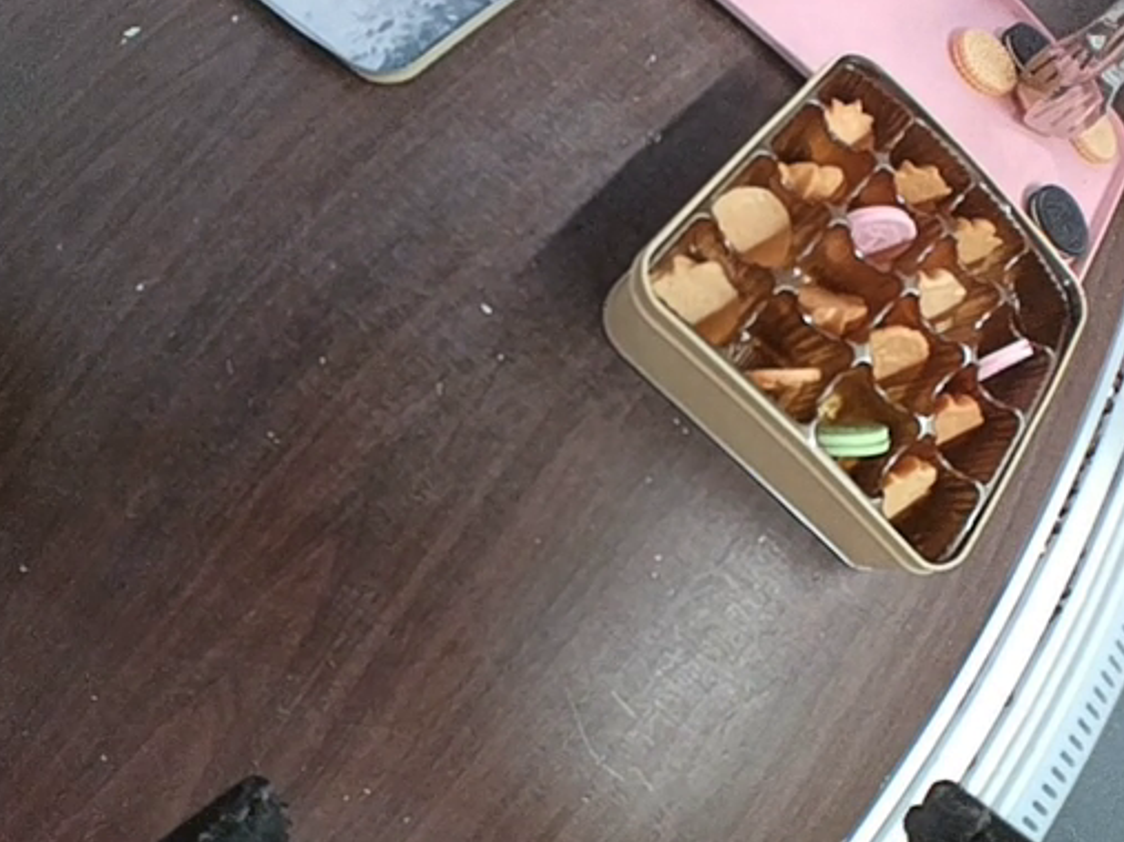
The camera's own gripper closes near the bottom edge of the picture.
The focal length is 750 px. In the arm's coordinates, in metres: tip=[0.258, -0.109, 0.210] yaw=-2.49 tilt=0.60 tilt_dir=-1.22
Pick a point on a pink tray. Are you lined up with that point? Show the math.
Pink tray: pixel (821, 9)
Going straight down, the gripper lands at: (497, 652)
Error right in the picture ≈ 0.171 m
Error up in the picture ≈ 0.344 m
Picture right, in the arm's axes = (cos(yaw), sin(yaw)) = (cos(-2.49), sin(-2.49)) = (-0.795, -0.606)
Picture up, in the arm's axes = (-sin(yaw), cos(yaw)) = (0.606, -0.795)
Move = error right × picture right + error up × picture up = 0.171 × (-0.795, -0.606) + 0.344 × (0.606, -0.795) = (0.073, -0.377) m
Goal = tip + move = (0.258, -0.109) + (0.073, -0.377) = (0.331, -0.486) m
Distance to move = √(0.073² + (-0.377)²) = 0.384 m
Lined up (within 0.02 m)? 0.384 ≥ 0.02, so no
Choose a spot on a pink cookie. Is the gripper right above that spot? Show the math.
Pink cookie: pixel (879, 227)
Going straight down, the gripper lands at: (497, 652)
Error right in the picture ≈ 0.161 m
Error up in the picture ≈ 0.183 m
Picture right, in the arm's axes = (cos(yaw), sin(yaw)) = (cos(-2.49), sin(-2.49)) = (-0.795, -0.606)
Picture up, in the arm's axes = (-sin(yaw), cos(yaw)) = (0.606, -0.795)
Move = error right × picture right + error up × picture up = 0.161 × (-0.795, -0.606) + 0.183 × (0.606, -0.795) = (-0.017, -0.243) m
Goal = tip + move = (0.258, -0.109) + (-0.017, -0.243) = (0.241, -0.352) m
Distance to move = √((-0.017)² + (-0.243)²) = 0.244 m
Lined up (within 0.02 m)? 0.244 ≥ 0.02, so no
